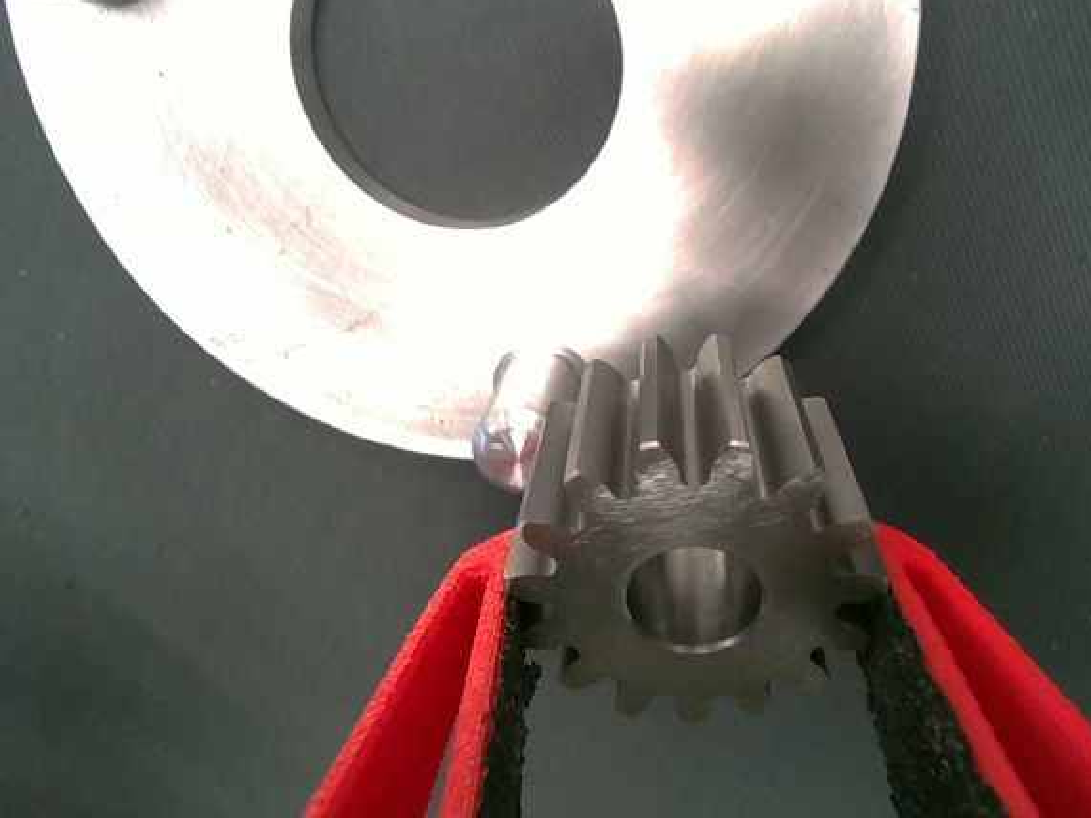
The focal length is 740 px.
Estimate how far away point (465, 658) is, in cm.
7.9
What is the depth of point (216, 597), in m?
0.16
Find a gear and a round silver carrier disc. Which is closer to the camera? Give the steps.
Gear: pixel (660, 526), depth ≈ 7.4 cm
Round silver carrier disc: pixel (728, 195), depth ≈ 11.5 cm
Compare the depths: 7.4 < 11.5
Closer to the camera: gear
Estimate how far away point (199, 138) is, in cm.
11.5
